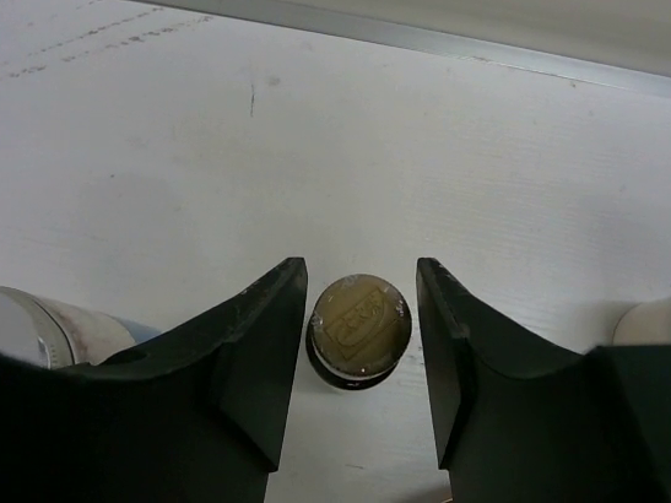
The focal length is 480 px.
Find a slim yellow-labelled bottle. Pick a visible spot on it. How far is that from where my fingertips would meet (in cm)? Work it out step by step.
Where the fingertips would meet: pixel (359, 268), depth: about 14.9 cm
Slim yellow-labelled bottle: pixel (360, 329), depth: about 12.8 cm
Ahead = object depth - fingertip depth = 12.8 - 14.9 = -2.1 cm
Right of the fingertips: about 0.1 cm
Down from the fingertips: about 1.4 cm
Straight-line distance = sqrt(ahead^2 + right^2 + down^2) = sqrt((-2.1)^2 + 0.1^2 + 1.4^2) = 2.5 cm
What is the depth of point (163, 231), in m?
0.288
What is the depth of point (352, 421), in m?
0.263
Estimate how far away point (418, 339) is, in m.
0.281
